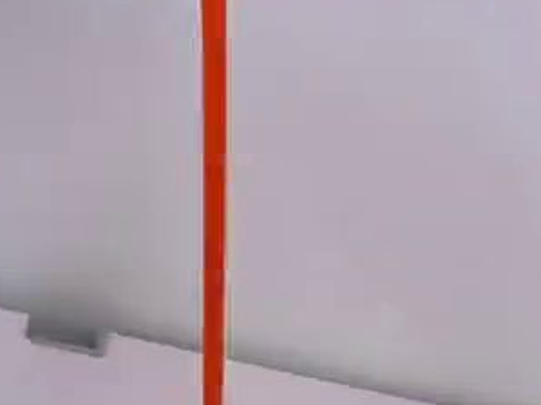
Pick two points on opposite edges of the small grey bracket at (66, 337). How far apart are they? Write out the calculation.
Physical size ≈ 6.6 cm
Endpoints: (25, 328), (105, 346)
Size in the image = sqrt((105 - 25)^2 + (346 - 328)^2) = 82 px
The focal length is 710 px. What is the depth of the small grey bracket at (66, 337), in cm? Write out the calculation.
Depth = focal length * physical size / size in the image = 710 * 6.6 / 82 = 57.1 cm
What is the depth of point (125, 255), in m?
0.599
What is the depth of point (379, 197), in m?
0.601
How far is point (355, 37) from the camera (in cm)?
52.5
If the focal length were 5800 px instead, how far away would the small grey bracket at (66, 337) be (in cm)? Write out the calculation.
Depth = focal length * physical size / size in the image = 5800 * 6.6 / 82 = 466.8 cm
